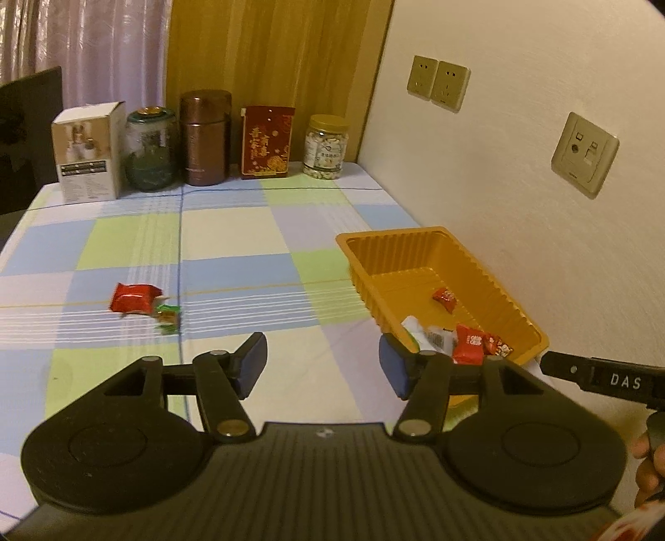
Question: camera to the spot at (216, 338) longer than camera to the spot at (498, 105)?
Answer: no

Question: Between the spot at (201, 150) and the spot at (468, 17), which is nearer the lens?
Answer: the spot at (468, 17)

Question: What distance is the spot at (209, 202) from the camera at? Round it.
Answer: 57 cm

